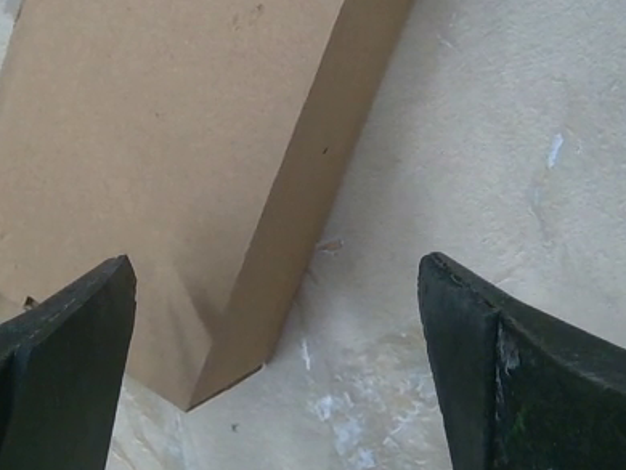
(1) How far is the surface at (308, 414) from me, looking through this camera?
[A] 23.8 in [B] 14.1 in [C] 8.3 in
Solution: C
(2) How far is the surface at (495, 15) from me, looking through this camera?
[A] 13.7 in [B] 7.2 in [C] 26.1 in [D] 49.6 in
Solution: B
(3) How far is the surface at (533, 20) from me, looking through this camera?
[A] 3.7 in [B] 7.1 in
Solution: B
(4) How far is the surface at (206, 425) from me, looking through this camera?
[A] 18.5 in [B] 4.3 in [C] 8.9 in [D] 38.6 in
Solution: C
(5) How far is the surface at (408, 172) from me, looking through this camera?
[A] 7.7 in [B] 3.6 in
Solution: A
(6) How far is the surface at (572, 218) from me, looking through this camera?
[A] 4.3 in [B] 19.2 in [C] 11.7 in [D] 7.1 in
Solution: D
